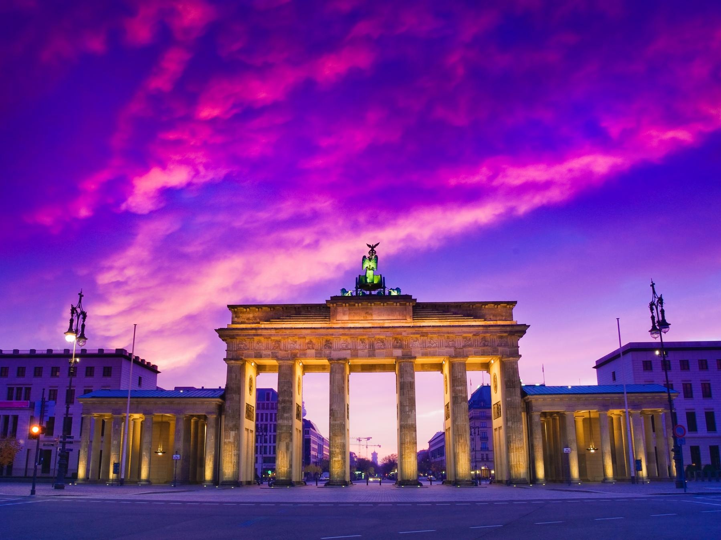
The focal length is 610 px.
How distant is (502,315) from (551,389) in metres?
10.4

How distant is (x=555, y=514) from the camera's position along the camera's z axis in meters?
24.5

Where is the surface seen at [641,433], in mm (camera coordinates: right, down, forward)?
(31044, 18140, 67212)

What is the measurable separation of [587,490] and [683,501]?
14.5m

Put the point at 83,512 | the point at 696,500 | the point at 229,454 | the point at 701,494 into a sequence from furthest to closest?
the point at 229,454 > the point at 701,494 > the point at 696,500 > the point at 83,512

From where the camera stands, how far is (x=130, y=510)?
89.2 ft

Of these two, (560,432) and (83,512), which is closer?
(83,512)

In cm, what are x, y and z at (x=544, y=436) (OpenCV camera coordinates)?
(2307, 2095, 7657)

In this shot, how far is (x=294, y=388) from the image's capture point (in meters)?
68.7

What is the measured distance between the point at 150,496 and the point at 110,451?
3114 cm

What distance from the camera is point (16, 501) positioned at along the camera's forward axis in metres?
31.6

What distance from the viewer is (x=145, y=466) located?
67439 millimetres

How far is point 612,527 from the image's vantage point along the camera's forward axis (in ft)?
63.7

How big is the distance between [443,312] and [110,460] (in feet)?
133

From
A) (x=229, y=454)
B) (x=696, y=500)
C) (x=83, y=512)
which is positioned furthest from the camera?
(x=229, y=454)

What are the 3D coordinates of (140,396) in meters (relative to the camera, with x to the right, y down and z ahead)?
(-24.84, 14.43, 69.98)

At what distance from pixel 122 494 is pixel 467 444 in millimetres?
36543

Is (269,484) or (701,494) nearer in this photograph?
(701,494)

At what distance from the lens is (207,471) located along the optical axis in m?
68.0

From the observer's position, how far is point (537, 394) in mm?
67958

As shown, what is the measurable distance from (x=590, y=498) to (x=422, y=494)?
1374 centimetres

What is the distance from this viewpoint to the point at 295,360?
69727 mm

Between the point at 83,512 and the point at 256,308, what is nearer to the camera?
the point at 83,512
